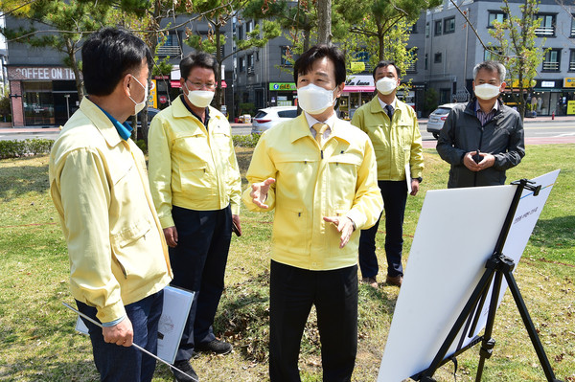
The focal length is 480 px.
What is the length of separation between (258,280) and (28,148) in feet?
39.2

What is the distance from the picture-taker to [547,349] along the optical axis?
3496 mm

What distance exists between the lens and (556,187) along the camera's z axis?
31.0ft

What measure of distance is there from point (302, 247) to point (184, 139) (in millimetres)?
1191

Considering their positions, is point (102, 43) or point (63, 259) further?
point (63, 259)

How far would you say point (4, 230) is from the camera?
703cm

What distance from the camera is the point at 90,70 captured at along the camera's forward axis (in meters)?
1.84

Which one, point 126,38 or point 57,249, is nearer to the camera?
point 126,38

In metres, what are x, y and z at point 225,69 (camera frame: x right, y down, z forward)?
(-4.60, -9.05, 35.75)

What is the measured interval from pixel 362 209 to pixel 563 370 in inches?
81.2

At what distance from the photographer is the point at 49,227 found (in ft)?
23.6

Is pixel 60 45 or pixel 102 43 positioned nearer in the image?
pixel 102 43

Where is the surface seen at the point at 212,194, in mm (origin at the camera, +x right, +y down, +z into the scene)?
(-487, 25, 3113)

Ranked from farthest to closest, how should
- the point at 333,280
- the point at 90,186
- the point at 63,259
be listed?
the point at 63,259 > the point at 333,280 > the point at 90,186

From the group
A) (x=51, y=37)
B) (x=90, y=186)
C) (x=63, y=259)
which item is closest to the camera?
(x=90, y=186)

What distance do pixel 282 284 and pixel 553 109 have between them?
44656mm

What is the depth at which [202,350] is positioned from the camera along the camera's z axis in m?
3.42

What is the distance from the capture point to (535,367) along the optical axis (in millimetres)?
3260

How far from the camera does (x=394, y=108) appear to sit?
4.30 meters

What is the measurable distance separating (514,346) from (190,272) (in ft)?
7.89

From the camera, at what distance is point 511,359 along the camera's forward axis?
3.35 meters

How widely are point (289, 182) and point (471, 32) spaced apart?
39825 mm

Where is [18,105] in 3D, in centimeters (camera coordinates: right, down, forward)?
(-1785, -566, 3192)
